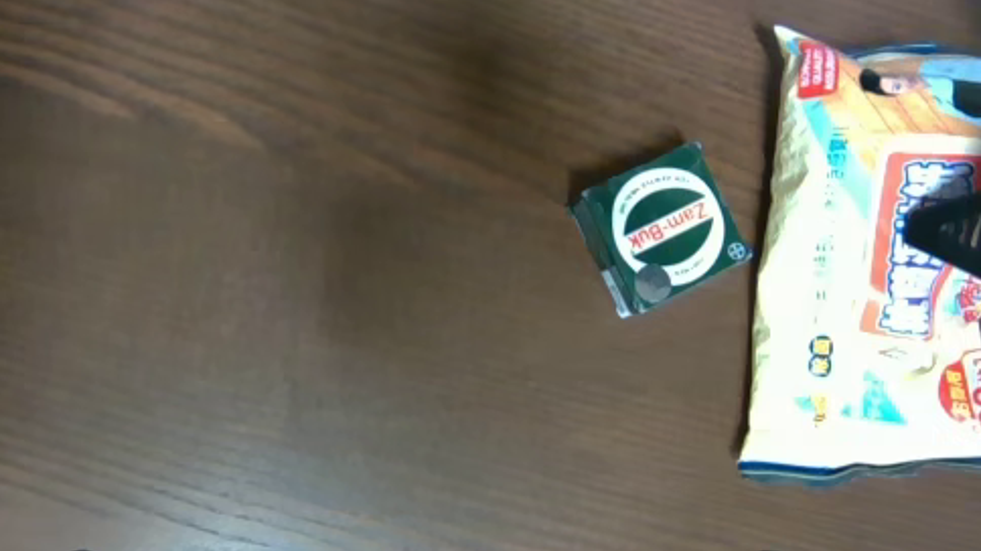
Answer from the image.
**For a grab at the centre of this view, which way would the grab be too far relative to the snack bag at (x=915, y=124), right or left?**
Left.

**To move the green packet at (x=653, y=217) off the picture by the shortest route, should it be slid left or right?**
Right.

